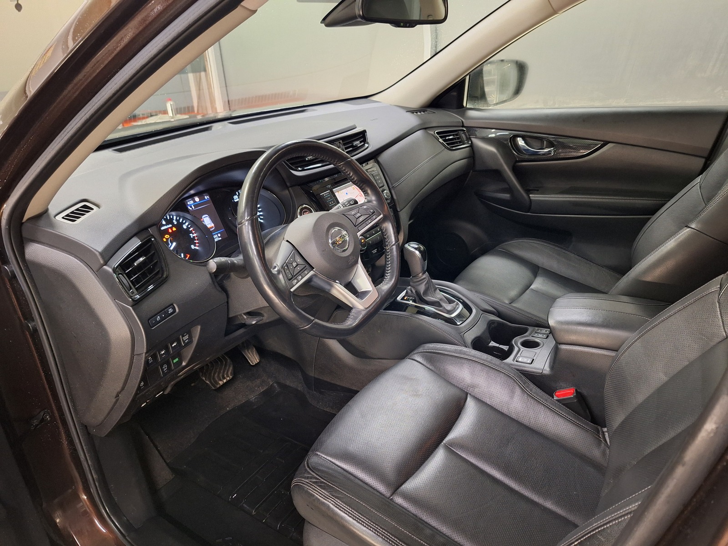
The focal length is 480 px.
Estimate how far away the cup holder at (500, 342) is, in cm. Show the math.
Edge pixels: (472, 347), (528, 329)
Real span ≈ 14.7 cm
Apparent span = √((528 − 472)² + (347 − 329)²) = 59 px
Depth = focal length × real span / apparent span = 480 × 14.7 / 59 = 119.6 cm
